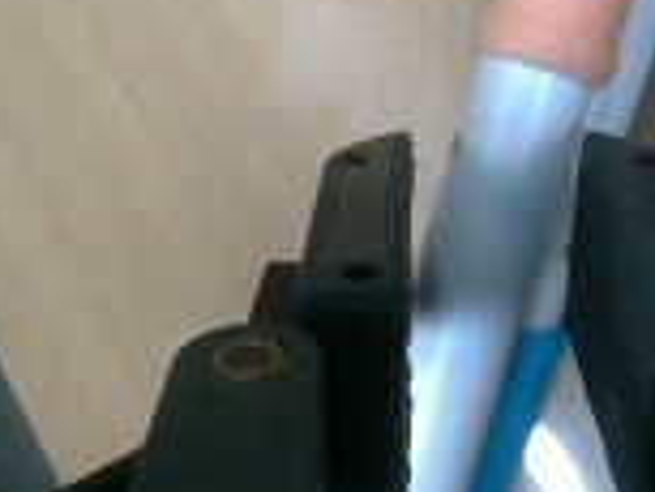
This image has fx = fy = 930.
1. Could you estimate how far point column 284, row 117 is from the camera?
It's roughly 15.6 centimeters from the lens.
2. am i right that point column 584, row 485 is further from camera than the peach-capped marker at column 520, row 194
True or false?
True
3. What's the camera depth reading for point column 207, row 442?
Roughly 6.5 centimeters.
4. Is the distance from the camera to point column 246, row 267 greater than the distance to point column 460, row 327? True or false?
True
